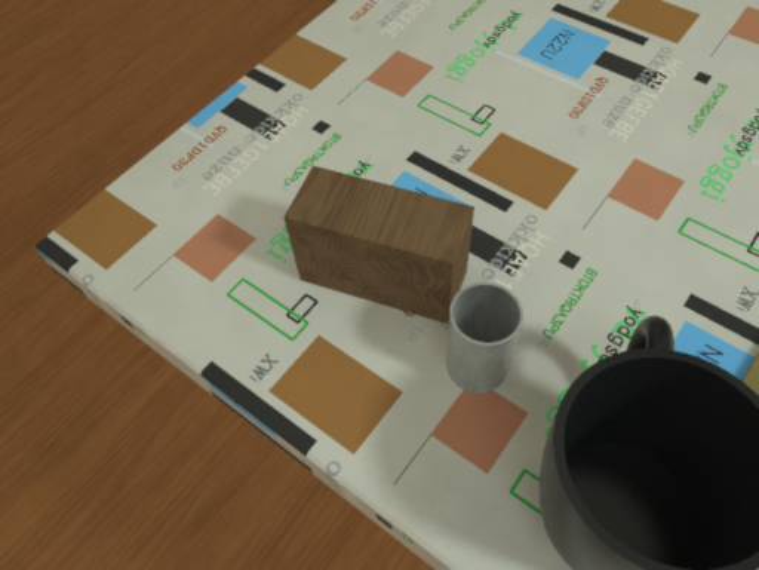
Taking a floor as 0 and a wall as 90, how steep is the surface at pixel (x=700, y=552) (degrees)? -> 81°.
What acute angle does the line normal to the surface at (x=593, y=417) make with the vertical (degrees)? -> 83°.
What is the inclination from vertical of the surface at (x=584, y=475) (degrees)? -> 90°.
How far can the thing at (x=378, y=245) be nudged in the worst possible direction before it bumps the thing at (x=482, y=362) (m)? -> 0.010 meters.
